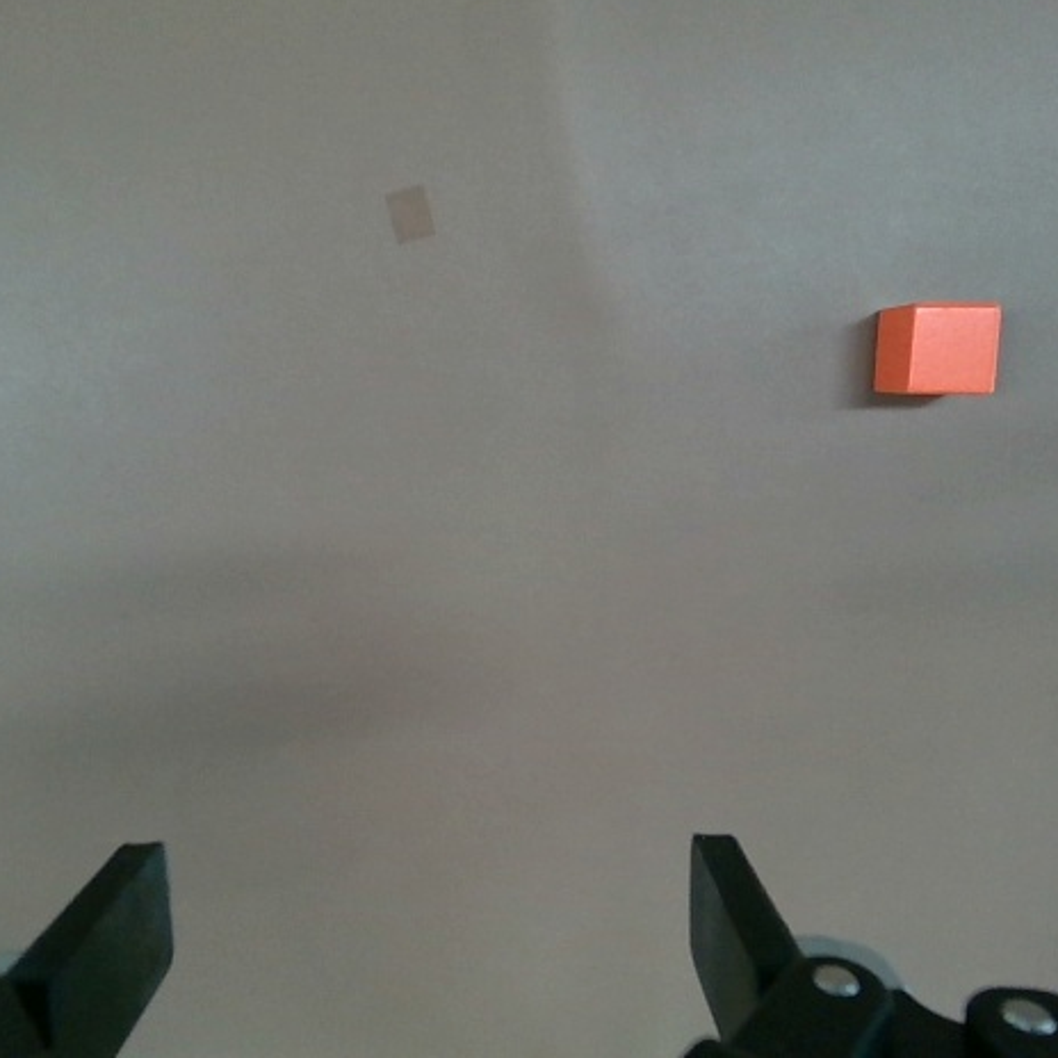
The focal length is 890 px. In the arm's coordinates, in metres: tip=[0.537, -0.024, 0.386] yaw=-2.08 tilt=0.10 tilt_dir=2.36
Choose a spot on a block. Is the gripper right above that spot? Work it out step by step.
Block: pixel (936, 345)
Going straight down, the gripper lands at: (490, 506)
Offset right in the picture ≈ 0.250 m
Offset up in the picture ≈ 0.094 m
Picture right, in the arm's axes = (cos(yaw), sin(yaw)) = (cos(-2.08), sin(-2.08)) = (-0.487, -0.873)
Picture up, in the arm's axes = (-sin(yaw), cos(yaw)) = (0.873, -0.487)
Move = offset right × picture right + offset up × picture up = 0.250 × (-0.487, -0.873) + 0.094 × (0.873, -0.487) = (-0.040, -0.264) m
New position = tip + move = (0.537, -0.024) + (-0.040, -0.264) = (0.497, -0.288) m
Length of the move = √((-0.040)² + (-0.264)²) = 0.267 m
Lined up (within 0.02 m)? 0.267 ≥ 0.02, so no
